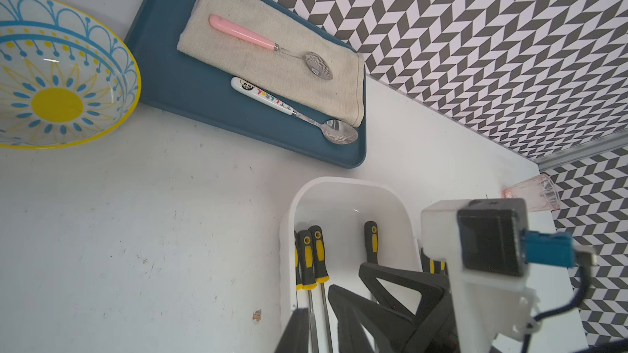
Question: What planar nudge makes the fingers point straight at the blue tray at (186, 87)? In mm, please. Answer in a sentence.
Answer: For a straight-on approach to the blue tray at (186, 87), shift the end effector 149 millimetres left and 49 millimetres up.

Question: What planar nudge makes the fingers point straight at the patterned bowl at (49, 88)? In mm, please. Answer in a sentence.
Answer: For a straight-on approach to the patterned bowl at (49, 88), shift the end effector 247 millimetres left and 57 millimetres up.

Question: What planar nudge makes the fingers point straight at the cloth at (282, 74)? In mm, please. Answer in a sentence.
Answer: For a straight-on approach to the cloth at (282, 74), shift the end effector 36 millimetres left and 58 millimetres up.

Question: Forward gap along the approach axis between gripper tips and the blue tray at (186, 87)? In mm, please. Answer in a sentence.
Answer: The forward offset of the blue tray at (186, 87) from the gripper's fingertips along the gripper's axis is 245 millimetres.

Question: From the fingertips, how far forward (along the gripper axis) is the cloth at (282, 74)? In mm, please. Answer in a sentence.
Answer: For the fingertips to be even with the cloth at (282, 74), the arm must advance 316 millimetres.

